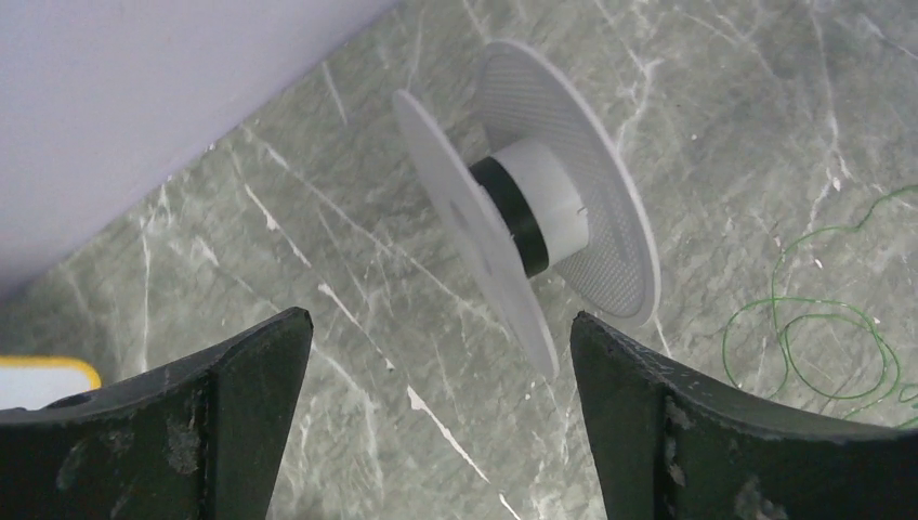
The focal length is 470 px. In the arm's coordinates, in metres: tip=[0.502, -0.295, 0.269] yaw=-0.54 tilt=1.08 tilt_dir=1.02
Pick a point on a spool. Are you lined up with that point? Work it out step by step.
Spool: pixel (540, 208)
Going straight down, the gripper lands at: (445, 341)
Offset right in the picture ≈ 0.054 m
Offset up in the picture ≈ 0.071 m
Picture right, in the arm's axes = (cos(yaw), sin(yaw)) = (cos(-0.54), sin(-0.54)) = (0.858, -0.514)
Picture up, in the arm's axes = (-sin(yaw), cos(yaw)) = (0.514, 0.858)
Move = offset right · picture right + offset up · picture up = 0.054 · (0.858, -0.514) + 0.071 · (0.514, 0.858) = (0.083, 0.033) m
Goal = tip + move = (0.502, -0.295) + (0.083, 0.033) = (0.585, -0.262) m
Length of the move = √(0.083² + 0.033²) = 0.089 m
Lined up (within 0.02 m)? 0.089 ≥ 0.02, so no
